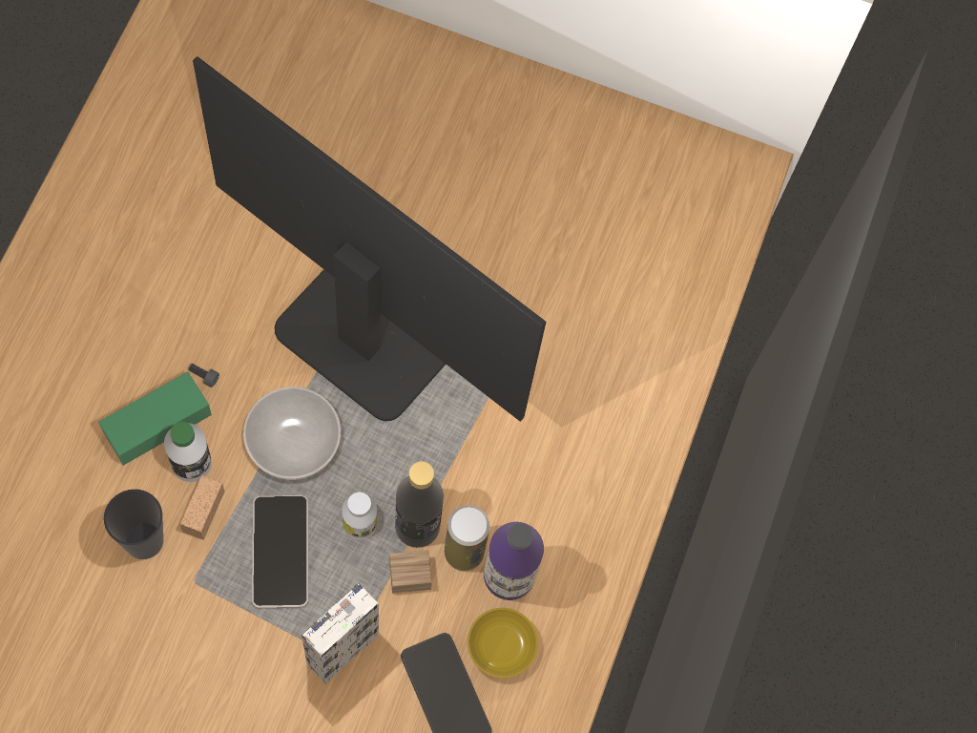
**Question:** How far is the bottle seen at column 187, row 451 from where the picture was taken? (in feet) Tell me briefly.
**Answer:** About 7.5 feet from the camera.

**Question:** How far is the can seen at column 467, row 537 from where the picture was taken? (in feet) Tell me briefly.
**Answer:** About 7.3 feet from the camera.

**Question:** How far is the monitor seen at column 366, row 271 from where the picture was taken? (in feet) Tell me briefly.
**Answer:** About 7.2 feet from the camera.

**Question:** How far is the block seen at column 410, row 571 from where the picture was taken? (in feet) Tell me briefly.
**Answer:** About 7.5 feet from the camera.

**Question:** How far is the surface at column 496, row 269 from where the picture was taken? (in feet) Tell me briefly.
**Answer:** About 8.2 feet from the camera.

